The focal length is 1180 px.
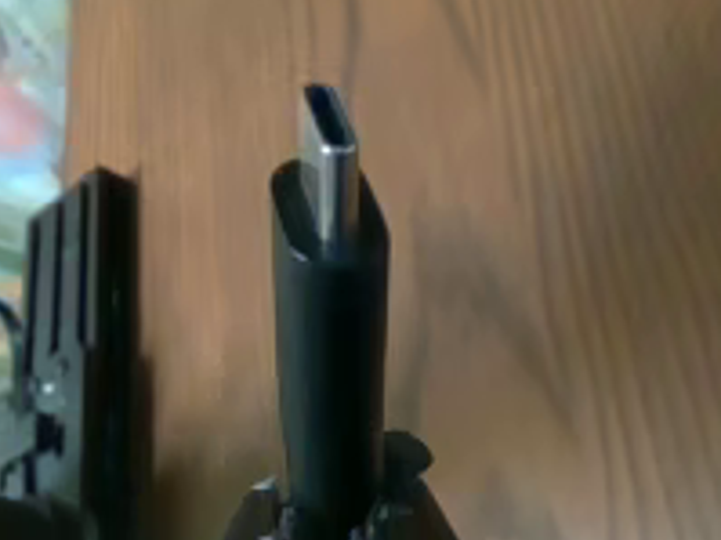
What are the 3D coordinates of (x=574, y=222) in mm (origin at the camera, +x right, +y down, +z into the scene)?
(69, -16, 384)

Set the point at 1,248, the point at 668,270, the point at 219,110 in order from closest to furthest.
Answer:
1. the point at 668,270
2. the point at 219,110
3. the point at 1,248

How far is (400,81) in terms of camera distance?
0.470 metres

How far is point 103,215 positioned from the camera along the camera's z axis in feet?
1.849

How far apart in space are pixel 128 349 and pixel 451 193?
18.0cm

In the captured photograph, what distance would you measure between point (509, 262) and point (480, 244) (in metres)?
0.016

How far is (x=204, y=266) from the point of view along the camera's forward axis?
0.515m

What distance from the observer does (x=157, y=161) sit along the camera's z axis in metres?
0.575

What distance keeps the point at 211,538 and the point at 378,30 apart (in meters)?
0.215

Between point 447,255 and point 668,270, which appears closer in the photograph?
point 668,270

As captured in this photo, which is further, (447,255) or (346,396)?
(447,255)

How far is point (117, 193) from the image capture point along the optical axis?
575 mm

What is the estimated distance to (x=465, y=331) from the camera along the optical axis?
15.69 inches

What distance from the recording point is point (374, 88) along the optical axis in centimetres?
48.0

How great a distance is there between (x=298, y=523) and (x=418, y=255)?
34.0 centimetres

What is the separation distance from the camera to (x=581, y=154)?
392 mm

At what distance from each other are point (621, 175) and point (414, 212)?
0.088 metres

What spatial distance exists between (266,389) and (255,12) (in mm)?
201

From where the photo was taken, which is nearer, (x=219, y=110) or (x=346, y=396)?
(x=346, y=396)

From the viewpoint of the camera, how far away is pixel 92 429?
49.0 centimetres

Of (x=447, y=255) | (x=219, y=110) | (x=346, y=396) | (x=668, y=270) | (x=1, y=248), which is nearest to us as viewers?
(x=346, y=396)

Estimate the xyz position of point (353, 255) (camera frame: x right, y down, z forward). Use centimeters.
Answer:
(-0.1, -0.1, 8.2)

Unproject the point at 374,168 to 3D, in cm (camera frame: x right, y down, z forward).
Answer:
(0.5, -4.0, 46.2)
